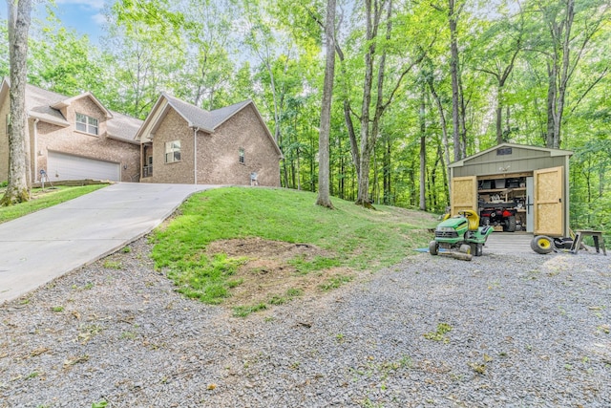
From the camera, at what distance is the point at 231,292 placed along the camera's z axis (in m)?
4.14

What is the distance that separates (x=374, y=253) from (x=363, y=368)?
14.8ft

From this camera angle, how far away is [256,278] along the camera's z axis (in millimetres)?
4648

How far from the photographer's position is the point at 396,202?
28.1 m

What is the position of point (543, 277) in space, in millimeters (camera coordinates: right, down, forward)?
(4208, 1299, 4707)

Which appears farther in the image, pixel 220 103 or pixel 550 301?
pixel 220 103

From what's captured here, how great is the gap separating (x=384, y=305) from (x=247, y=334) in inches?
70.7

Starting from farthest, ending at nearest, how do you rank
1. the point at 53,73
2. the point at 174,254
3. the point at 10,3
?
the point at 53,73
the point at 10,3
the point at 174,254

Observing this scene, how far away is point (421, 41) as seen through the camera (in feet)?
41.2

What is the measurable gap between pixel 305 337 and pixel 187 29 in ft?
36.0

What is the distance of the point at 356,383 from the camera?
2.11 metres

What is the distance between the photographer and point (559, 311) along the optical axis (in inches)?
131

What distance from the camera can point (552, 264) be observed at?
5.68m

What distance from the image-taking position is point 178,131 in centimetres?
1655

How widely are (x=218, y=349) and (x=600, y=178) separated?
28108 millimetres

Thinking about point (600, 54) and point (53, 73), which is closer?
point (600, 54)

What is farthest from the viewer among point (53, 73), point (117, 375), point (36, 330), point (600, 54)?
point (53, 73)

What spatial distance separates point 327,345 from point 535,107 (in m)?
22.6

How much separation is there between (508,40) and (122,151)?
24598 mm

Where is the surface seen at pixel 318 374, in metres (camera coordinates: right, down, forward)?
(0.11, 1.43, 2.23)

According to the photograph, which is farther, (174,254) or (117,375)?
(174,254)

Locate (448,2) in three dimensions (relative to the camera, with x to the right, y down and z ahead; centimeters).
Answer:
(665, -939, 1241)

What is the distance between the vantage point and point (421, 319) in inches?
123
